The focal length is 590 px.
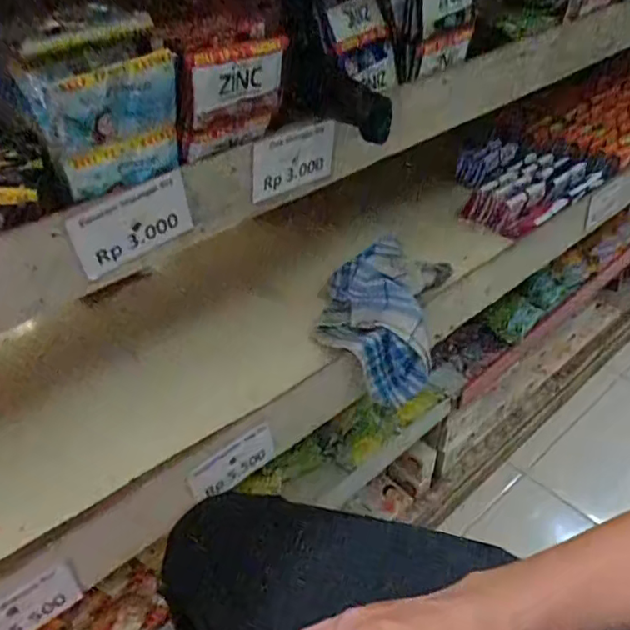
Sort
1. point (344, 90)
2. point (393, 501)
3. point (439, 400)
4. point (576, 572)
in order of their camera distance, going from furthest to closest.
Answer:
point (393, 501), point (439, 400), point (344, 90), point (576, 572)

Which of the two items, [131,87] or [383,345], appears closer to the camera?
[131,87]

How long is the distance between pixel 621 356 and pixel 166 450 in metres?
1.21

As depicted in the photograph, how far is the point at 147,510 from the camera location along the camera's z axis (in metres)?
0.56

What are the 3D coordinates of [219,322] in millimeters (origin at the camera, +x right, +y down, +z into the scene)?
(-127, 11, 780)

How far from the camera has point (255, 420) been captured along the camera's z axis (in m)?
0.61

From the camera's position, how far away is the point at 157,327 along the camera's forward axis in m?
0.76

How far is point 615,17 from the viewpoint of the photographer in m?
0.87

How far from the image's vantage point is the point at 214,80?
1.414 feet

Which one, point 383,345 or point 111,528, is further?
point 383,345

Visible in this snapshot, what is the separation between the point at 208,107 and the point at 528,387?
100.3 centimetres

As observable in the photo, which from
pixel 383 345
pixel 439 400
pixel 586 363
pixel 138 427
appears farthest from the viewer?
pixel 586 363

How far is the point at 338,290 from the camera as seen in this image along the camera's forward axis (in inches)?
30.52

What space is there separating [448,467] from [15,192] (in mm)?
906

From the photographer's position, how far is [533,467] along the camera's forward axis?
4.261 ft

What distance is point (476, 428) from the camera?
1081 millimetres

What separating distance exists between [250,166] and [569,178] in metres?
0.63

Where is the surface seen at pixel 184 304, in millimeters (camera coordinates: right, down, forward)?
(-167, -13, 752)

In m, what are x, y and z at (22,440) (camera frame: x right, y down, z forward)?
(-0.350, 0.150, 0.703)

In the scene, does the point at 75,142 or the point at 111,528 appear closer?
the point at 75,142

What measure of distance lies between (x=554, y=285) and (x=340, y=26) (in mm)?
719

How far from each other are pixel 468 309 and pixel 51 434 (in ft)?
1.87

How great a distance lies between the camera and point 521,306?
3.432 feet
